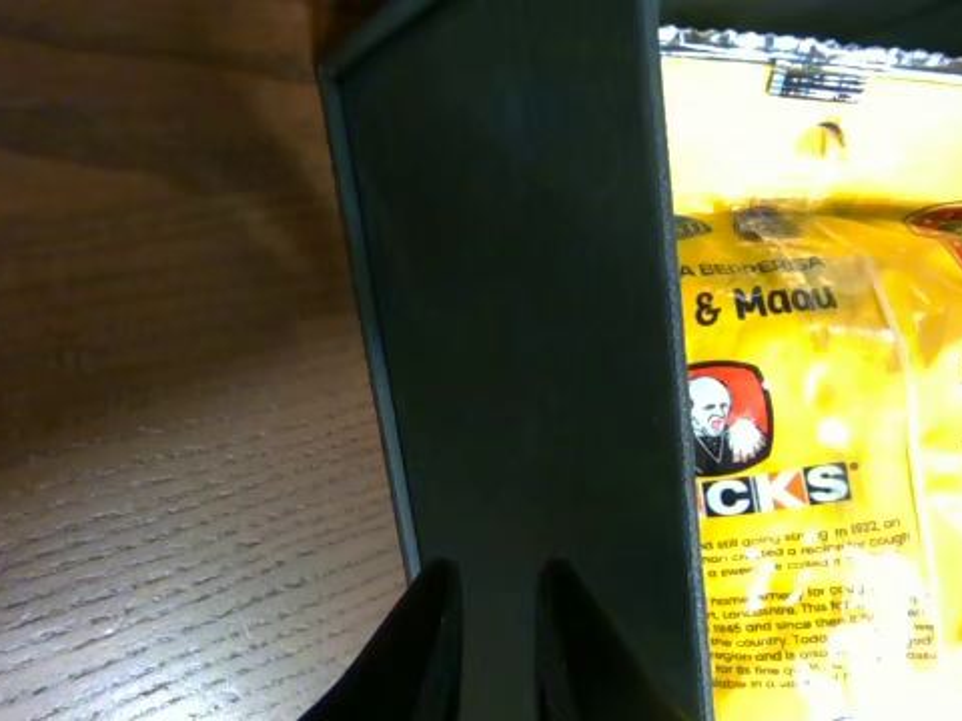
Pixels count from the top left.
is it lined up with the yellow packet within 4 cm or not
Options: Yes | No
Answer: No
How far in front of the tool tip does the yellow packet sit along the tool axis, ignoring sideways offset?
Options: 9.7 cm | 5.2 cm | 18.1 cm | 2.8 cm
Answer: 2.8 cm
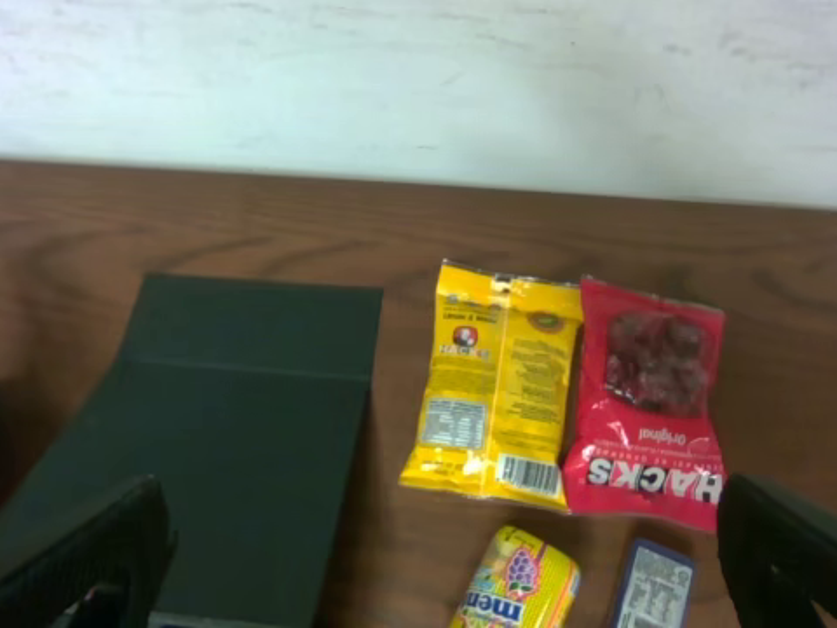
How far in front of the tool tip does the red crinkly snack packet at (x=642, y=468) sit along the tool axis, ignoring sideways offset?
Options: 39.9 cm | 70.2 cm | 22.7 cm
Answer: 22.7 cm
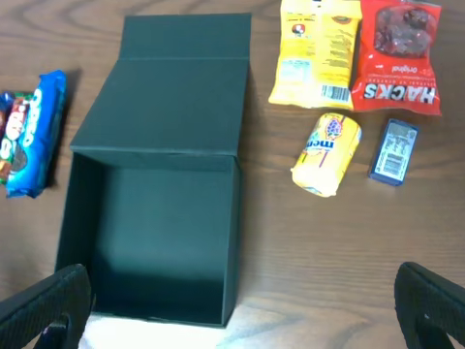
How far in front of the tool tip does the red crinkly snack packet at (x=396, y=80) sit along the tool axis, ignoring sideways offset?
Options: 68.5 cm | 34.4 cm
Answer: 34.4 cm
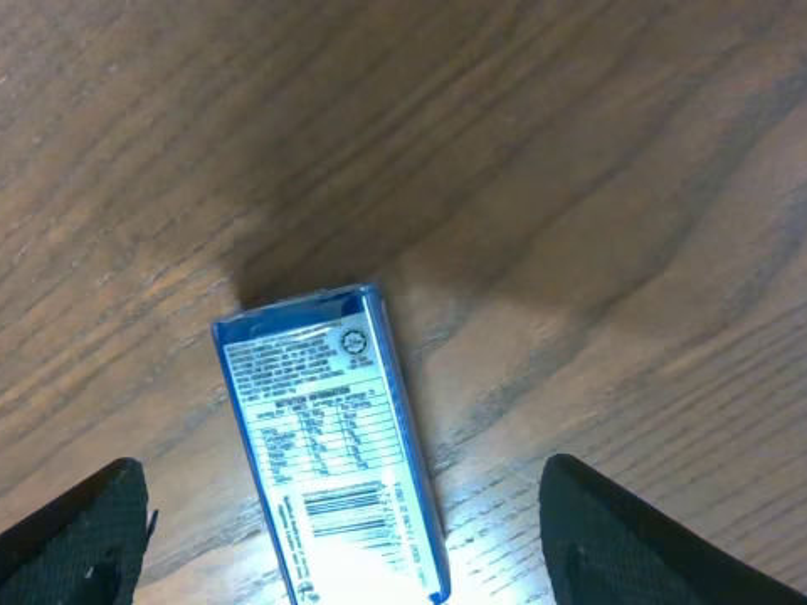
How far in front of the tool tip does the blue packet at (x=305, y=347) sit along the tool axis, ignoring sideways offset?
Options: 3.3 cm | 1.8 cm
Answer: 3.3 cm
